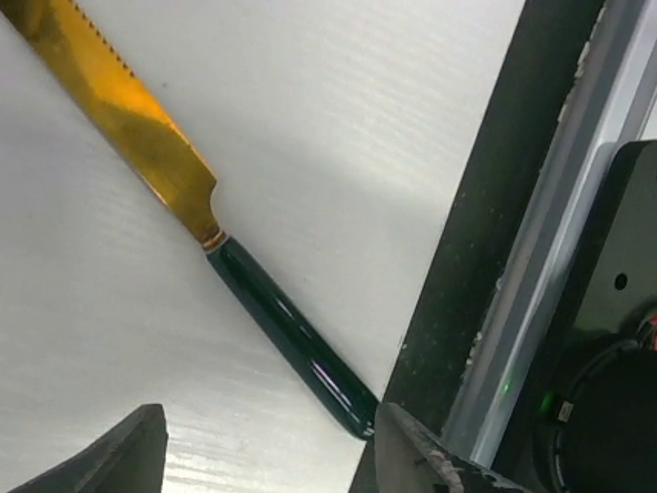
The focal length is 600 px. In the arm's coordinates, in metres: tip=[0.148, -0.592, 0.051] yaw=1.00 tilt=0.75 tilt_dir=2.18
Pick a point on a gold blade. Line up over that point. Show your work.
Gold blade: at (33, 0)
Spot straight below the gripper: (230, 380)
Gap right in the picture ≈ -0.047 m
Gap up in the picture ≈ 0.099 m
Picture right, in the arm's axes = (cos(yaw), sin(yaw)) = (cos(1.00), sin(1.00)) = (0.540, 0.841)
Picture up, in the arm's axes = (-sin(yaw), cos(yaw)) = (-0.841, 0.540)
Move = gap right × picture right + gap up × picture up = -0.047 × (0.540, 0.841) + 0.099 × (-0.841, 0.540) = (-0.109, 0.014) m
Goal = tip + move = (0.148, -0.592) + (-0.109, 0.014) = (0.039, -0.578) m
Length of the move = √((-0.109)² + 0.014²) = 0.110 m
Lined up to begin with (within 0.02 m)? 0.110 ≥ 0.02, so no
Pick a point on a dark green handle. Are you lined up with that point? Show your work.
Dark green handle: at (320, 367)
Spot straight below the gripper: (230, 380)
Gap right in the picture ≈ 0.026 m
Gap up in the picture ≈ 0.004 m
Picture right, in the arm's axes = (cos(yaw), sin(yaw)) = (cos(1.00), sin(1.00)) = (0.540, 0.841)
Picture up, in the arm's axes = (-sin(yaw), cos(yaw)) = (-0.841, 0.540)
Move = gap right × picture right + gap up × picture up = 0.026 × (0.540, 0.841) + 0.004 × (-0.841, 0.540) = (0.011, 0.024) m
Goal = tip + move = (0.148, -0.592) + (0.011, 0.024) = (0.159, -0.568) m
Length of the move = √(0.011² + 0.024²) = 0.026 m
Lined up (within 0.02 m)? 0.026 ≥ 0.02, so no
